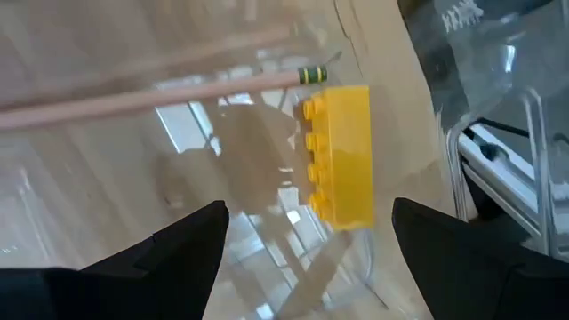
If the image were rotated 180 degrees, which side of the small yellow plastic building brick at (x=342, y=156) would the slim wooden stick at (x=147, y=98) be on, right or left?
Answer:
right
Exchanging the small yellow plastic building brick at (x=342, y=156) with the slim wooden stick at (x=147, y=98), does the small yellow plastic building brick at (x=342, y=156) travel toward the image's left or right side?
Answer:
left
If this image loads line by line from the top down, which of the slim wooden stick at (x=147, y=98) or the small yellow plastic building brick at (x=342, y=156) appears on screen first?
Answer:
the slim wooden stick
